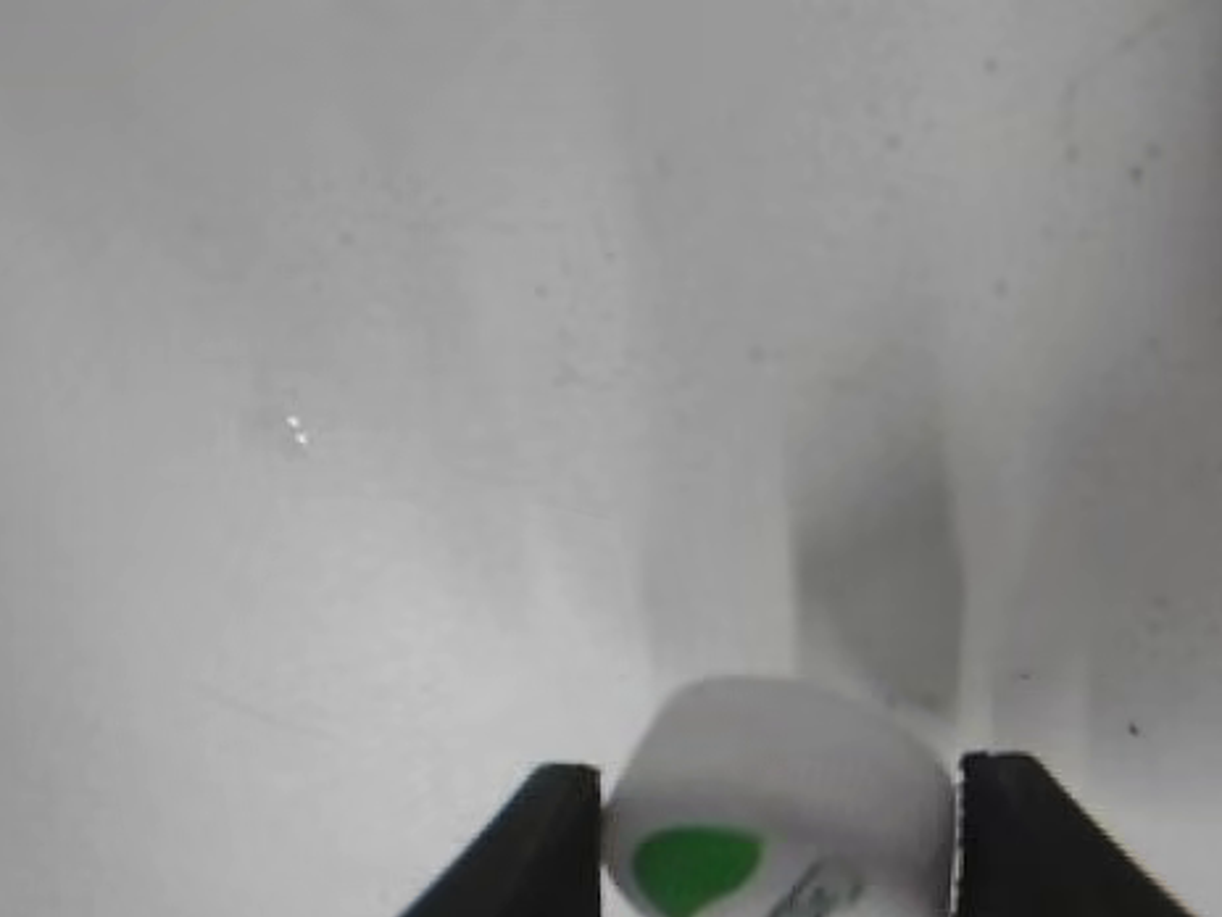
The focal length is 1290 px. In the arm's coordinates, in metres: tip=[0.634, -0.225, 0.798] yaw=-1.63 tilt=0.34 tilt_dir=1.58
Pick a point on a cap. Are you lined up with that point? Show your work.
Cap: at (783, 857)
Where the gripper would land: (781, 855)
Offset right in the image ≈ 0.004 m
Offset up in the image ≈ 0.010 m
Image right, in the arm's axes = (cos(yaw), sin(yaw)) = (cos(-1.63), sin(-1.63)) = (-0.059, -0.998)
Image up, in the arm's axes = (-sin(yaw), cos(yaw)) = (0.998, -0.059)
Move = offset right × image right + offset up × image up = 0.004 × (-0.059, -0.998) + 0.010 × (0.998, -0.059) = (0.010, -0.005) m
Target = tip + move = (0.634, -0.225) + (0.010, -0.005) = (0.644, -0.230) m
Distance to move = √(0.010² + (-0.005)²) = 0.011 m
Lined up (within 0.02 m)? 0.011 < 0.02, so yes
